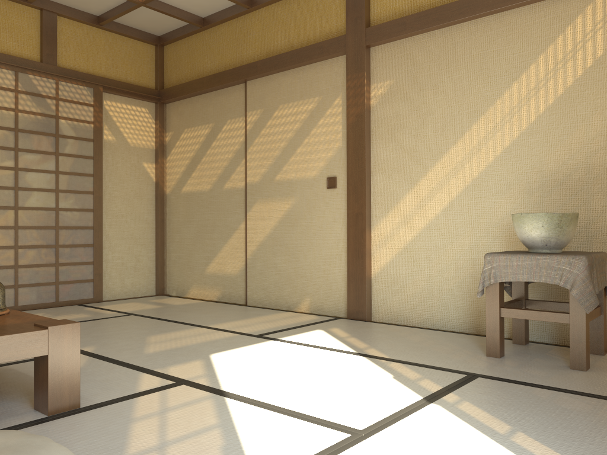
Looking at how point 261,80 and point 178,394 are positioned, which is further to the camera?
point 261,80

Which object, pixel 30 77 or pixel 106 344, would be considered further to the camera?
pixel 30 77

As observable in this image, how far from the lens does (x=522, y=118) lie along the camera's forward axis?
3.52m

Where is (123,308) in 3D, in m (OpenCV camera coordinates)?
(-1.70, 0.77, 4.98)

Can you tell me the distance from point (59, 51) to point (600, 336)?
529 cm

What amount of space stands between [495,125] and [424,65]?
75 cm

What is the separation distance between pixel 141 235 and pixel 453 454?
16.1 feet

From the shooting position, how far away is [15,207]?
4.84m

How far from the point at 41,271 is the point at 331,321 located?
2861 millimetres

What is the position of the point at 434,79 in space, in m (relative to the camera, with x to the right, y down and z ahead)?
(0.98, -1.10, 3.93)

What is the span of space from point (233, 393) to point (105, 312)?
2.81 metres

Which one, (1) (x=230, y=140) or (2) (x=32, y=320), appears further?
(1) (x=230, y=140)

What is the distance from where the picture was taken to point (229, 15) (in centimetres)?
530

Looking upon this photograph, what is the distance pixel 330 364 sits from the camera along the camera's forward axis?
285 centimetres

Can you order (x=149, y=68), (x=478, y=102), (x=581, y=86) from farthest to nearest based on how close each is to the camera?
(x=149, y=68), (x=478, y=102), (x=581, y=86)

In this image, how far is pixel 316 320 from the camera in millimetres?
4265

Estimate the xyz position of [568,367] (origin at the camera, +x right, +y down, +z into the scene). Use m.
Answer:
(1.39, 0.73, 2.77)

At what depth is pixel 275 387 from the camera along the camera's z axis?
2.42 meters

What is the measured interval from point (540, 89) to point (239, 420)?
2.83 m

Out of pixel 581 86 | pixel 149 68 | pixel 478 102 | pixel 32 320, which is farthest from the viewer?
pixel 149 68

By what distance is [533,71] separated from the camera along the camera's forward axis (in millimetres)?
3471

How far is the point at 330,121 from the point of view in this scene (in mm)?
4563

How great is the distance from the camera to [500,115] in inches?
142
